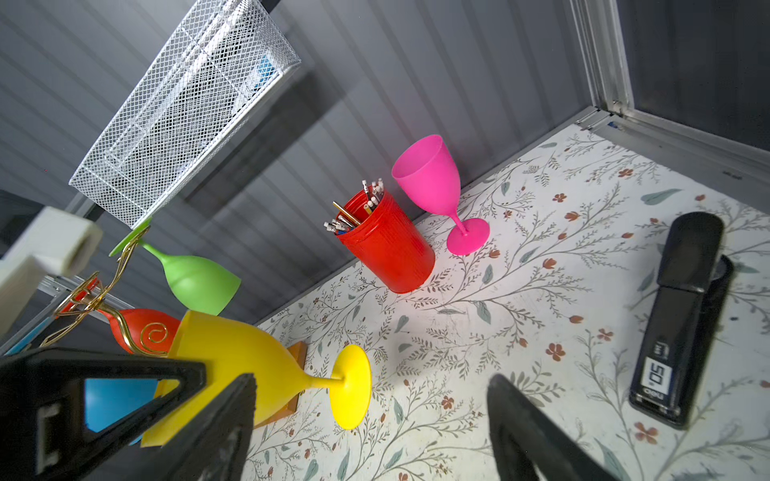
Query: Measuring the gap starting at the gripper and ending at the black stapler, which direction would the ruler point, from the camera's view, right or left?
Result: Right.
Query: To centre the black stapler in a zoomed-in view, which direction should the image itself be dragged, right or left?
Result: Left.
